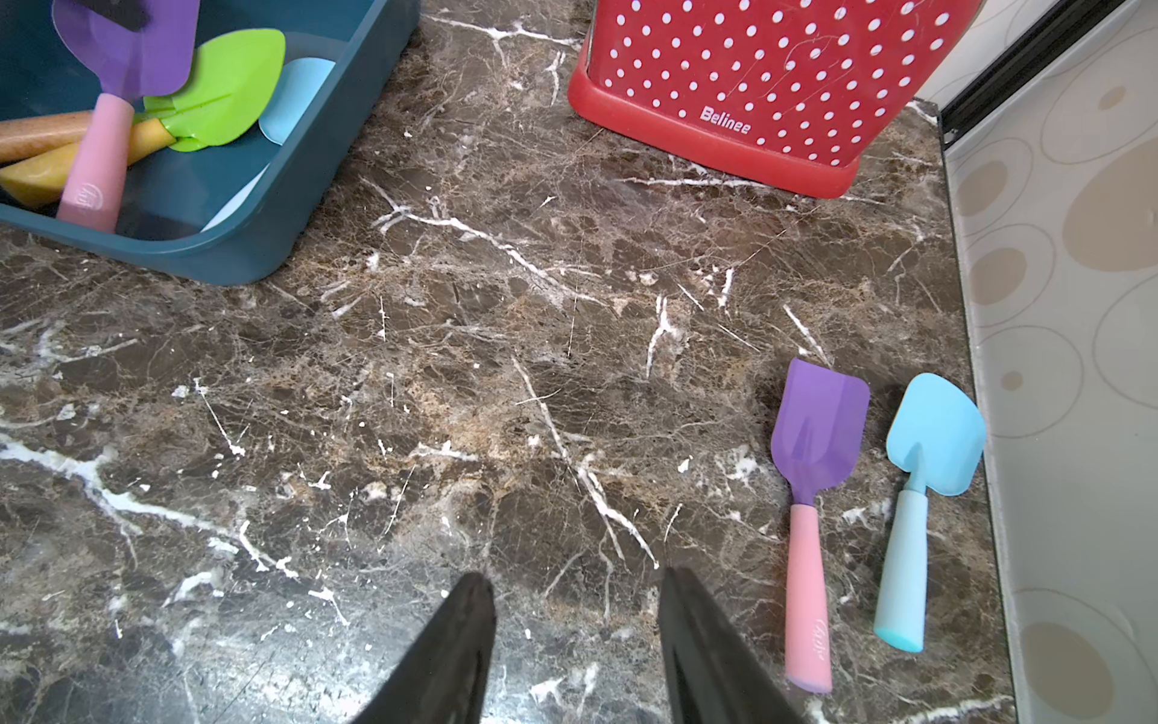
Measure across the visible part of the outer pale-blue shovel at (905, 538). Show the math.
Real span ≈ 19.8 cm
Edges: (877, 635), (952, 384)
Apparent span = √((952 - 877)² + (635 - 384)²) = 262 px
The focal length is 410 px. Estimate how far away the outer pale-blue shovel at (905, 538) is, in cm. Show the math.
Distance = focal length · real span / apparent span = 410 · 19.8 / 262 = 31.0 cm
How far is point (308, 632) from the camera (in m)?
0.242
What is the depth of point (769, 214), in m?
0.389
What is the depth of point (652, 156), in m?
0.393
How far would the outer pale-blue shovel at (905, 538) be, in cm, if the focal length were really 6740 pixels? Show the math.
Distance = focal length · real span / apparent span = 6740 · 19.8 / 262 = 509.4 cm
